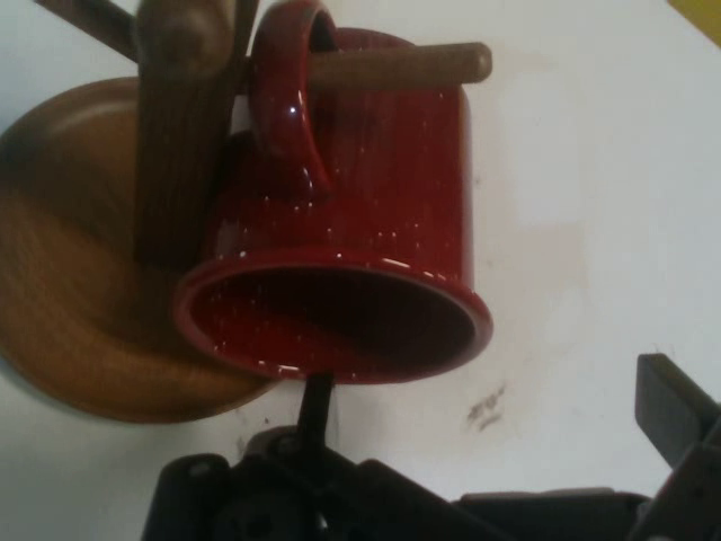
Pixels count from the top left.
The scene depth at point 452,120 is 21.4 cm.
The camera sees the peg at 395,67 at a depth of 15.7 cm.
As for point 439,124 and the red mug at 361,225, the farther away is point 439,124.
Between point 247,77 and point 8,366, the greater distance from the camera belongs to point 8,366.
As the crow flies, the peg at 395,67 to point 27,362 is 17.4 cm.
